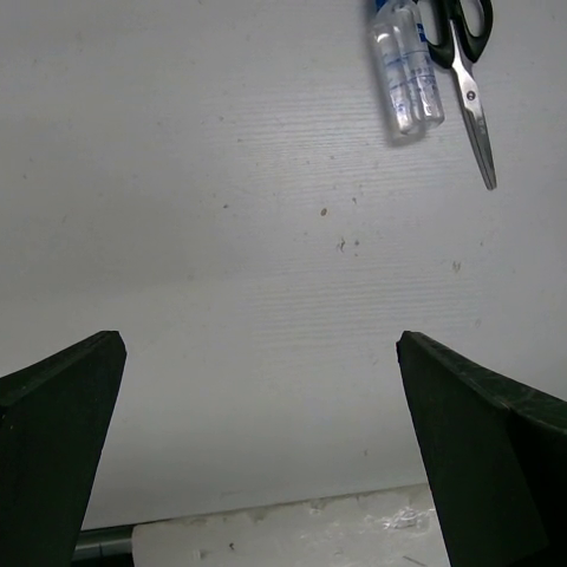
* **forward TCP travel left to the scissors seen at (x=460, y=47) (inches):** 10.8
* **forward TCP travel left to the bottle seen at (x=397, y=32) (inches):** 10.1
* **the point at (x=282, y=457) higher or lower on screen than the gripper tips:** lower
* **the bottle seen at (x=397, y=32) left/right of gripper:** right
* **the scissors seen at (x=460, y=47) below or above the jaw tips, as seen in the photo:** above
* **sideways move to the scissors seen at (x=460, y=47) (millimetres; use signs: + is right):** 143
